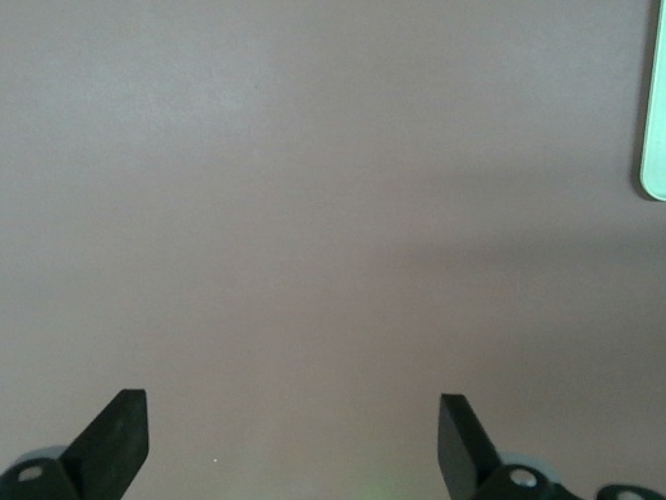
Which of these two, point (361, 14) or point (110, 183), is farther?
point (110, 183)

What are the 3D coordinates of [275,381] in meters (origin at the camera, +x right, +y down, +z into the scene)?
(-0.077, 0.175, 0.664)

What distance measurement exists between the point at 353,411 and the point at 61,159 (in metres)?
0.49

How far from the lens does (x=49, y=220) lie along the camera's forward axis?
2.018 feet

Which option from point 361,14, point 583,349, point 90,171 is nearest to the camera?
point 361,14

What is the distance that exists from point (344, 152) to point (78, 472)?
0.51 m

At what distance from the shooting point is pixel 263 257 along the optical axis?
2.051 feet

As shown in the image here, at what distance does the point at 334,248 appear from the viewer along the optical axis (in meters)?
0.62

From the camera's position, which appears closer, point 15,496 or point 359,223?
point 15,496

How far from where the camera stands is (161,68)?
0.57 m

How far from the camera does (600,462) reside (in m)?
0.69

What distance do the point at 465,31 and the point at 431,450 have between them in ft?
1.77

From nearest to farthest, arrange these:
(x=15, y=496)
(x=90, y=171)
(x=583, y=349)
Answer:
(x=15, y=496), (x=90, y=171), (x=583, y=349)

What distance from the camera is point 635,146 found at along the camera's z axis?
0.59 meters

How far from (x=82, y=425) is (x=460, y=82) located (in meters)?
0.67

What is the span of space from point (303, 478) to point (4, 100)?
2.048 ft

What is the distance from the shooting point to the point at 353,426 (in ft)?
2.22

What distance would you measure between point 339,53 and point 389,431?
0.49 meters

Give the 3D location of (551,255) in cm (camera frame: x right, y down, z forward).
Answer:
(27.3, 0.6, 62.3)

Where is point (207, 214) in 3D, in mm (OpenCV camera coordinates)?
(-156, -45, 613)

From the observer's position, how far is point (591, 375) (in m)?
0.66

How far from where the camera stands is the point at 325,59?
0.57m

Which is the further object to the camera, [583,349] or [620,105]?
[583,349]
